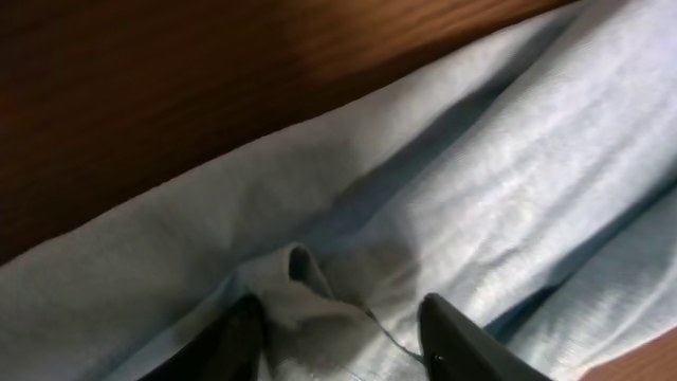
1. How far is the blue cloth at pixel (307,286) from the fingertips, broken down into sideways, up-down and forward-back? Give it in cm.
left by 0.8, up by 0.6, forward by 0.4
